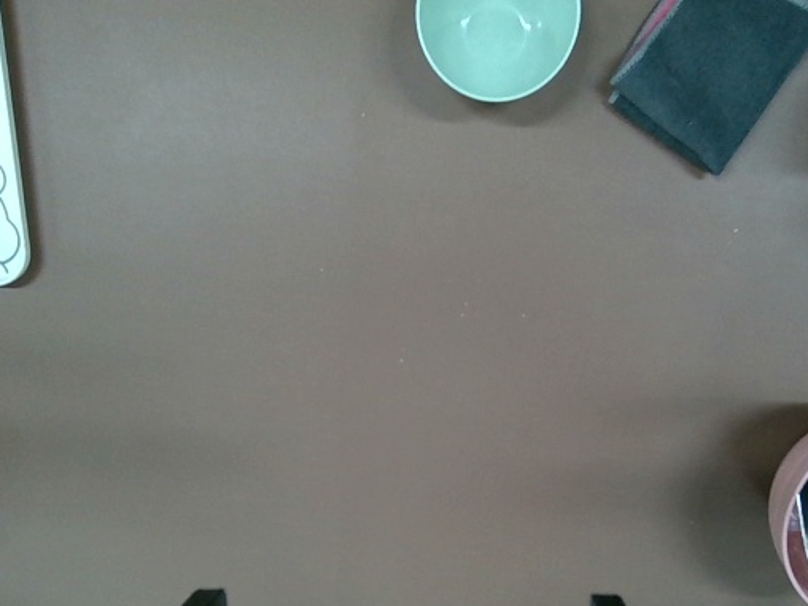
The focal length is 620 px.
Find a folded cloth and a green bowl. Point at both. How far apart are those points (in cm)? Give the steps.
Folded cloth: pixel (716, 77), depth ≈ 48.7 cm
Green bowl: pixel (498, 42), depth ≈ 49.0 cm
Offset in the image plane ≈ 17.6 cm
Depth offset = 49.0 − 48.7 = 0.3 cm
Total distance = √(offset in the image plane² + depth offset²) = √(17.6² + 0.3²) = 17.6 cm
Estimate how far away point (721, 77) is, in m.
0.49
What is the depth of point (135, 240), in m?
0.55
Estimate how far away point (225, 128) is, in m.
0.52
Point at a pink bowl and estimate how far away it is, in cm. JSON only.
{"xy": [791, 497], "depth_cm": 50.9}
